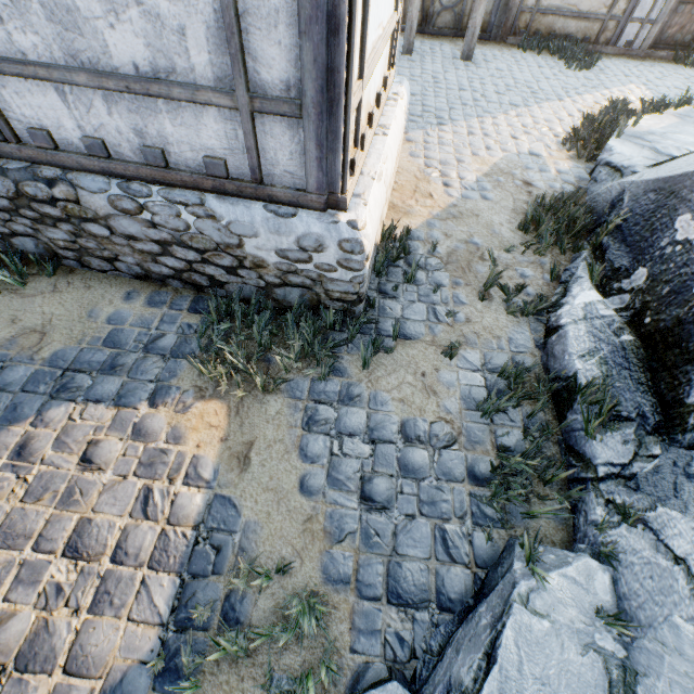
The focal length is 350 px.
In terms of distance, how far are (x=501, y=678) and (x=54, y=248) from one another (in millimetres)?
4729

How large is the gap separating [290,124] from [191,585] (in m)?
2.91

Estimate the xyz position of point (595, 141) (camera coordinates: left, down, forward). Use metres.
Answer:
(-3.98, -3.29, 5.55)

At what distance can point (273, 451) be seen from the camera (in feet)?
8.41

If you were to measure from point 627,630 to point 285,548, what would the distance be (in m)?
1.91

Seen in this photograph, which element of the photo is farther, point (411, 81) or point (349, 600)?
point (411, 81)

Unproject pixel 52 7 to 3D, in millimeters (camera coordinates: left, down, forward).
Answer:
(1688, -1949, 1989)

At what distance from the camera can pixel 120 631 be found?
1.93 metres

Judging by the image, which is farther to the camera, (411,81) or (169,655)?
(411,81)

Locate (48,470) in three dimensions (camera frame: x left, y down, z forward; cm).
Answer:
(207, 85, 241)

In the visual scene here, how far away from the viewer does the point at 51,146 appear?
2.66 m

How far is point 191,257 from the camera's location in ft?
10.1

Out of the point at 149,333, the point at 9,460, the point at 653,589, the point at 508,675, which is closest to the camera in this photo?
the point at 508,675

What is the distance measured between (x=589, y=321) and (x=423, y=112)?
516 cm

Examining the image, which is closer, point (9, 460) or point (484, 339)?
point (9, 460)

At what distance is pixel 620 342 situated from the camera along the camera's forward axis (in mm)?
3027

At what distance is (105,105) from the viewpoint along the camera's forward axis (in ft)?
7.80

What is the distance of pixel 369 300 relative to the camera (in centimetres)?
337

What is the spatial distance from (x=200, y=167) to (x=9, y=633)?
310 cm

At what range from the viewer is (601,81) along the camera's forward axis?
7758 millimetres

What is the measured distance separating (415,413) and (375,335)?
725mm

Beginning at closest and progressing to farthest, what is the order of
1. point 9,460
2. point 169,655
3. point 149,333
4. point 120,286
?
point 169,655
point 9,460
point 149,333
point 120,286

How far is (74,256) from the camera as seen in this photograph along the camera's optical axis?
3.41 metres
